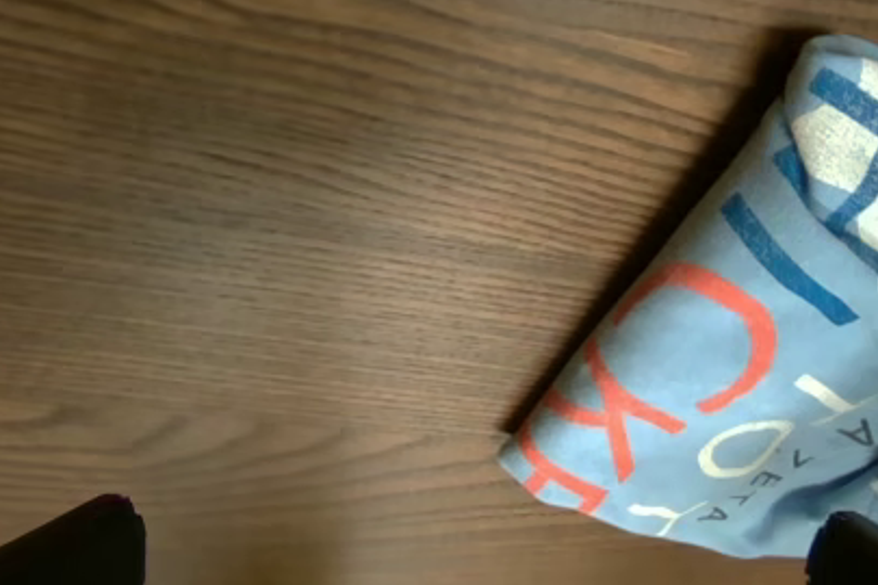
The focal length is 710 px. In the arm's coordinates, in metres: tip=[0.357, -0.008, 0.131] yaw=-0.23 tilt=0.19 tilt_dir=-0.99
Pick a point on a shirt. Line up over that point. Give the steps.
Shirt: at (827, 308)
Going straight down, the gripper lands at: (415, 144)
Offset right in the picture ≈ 0.116 m
Offset up in the picture ≈ -0.036 m
Picture right, in the arm's axes = (cos(yaw), sin(yaw)) = (cos(-0.23), sin(-0.23)) = (0.974, -0.228)
Picture up, in the arm's axes = (-sin(yaw), cos(yaw)) = (0.228, 0.974)
Move = offset right · picture right + offset up · picture up = 0.116 · (0.974, -0.228) + (-0.036) · (0.228, 0.974) = (0.105, -0.062) m
New position = tip + move = (0.357, -0.008) + (0.105, -0.062) = (0.462, -0.070) m
Length of the move = √(0.105² + (-0.062)²) = 0.122 m
Lined up already (within 0.02 m)? 0.122 ≥ 0.02, so no
